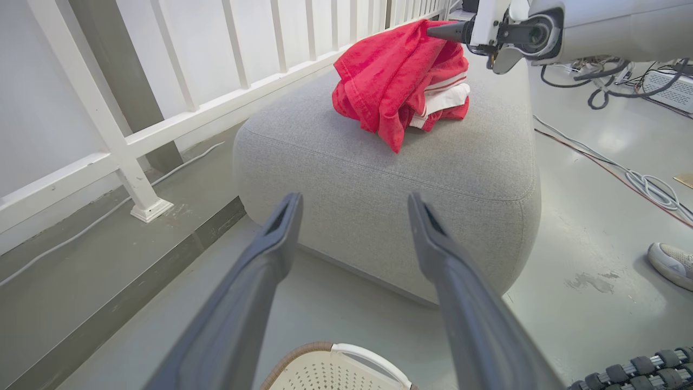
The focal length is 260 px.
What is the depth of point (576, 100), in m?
1.526
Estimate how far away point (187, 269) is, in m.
0.595
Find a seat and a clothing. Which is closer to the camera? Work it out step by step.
Seat: at (379, 163), depth ≈ 38.3 cm
Clothing: at (390, 76), depth ≈ 34.7 cm
Compare the depths: 34.7 < 38.3
Closer: clothing
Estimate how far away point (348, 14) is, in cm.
129.9
